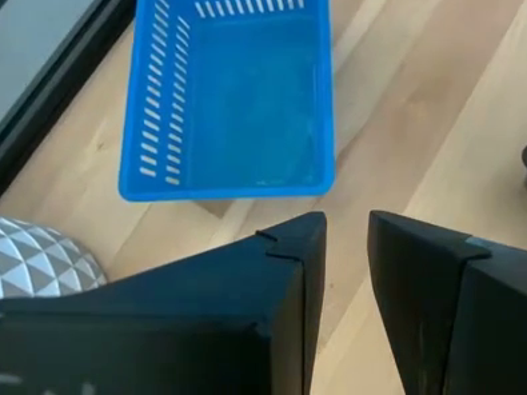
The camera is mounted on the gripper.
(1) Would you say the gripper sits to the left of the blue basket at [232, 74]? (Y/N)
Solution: N
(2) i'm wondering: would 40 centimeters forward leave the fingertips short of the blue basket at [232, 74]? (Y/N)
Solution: N
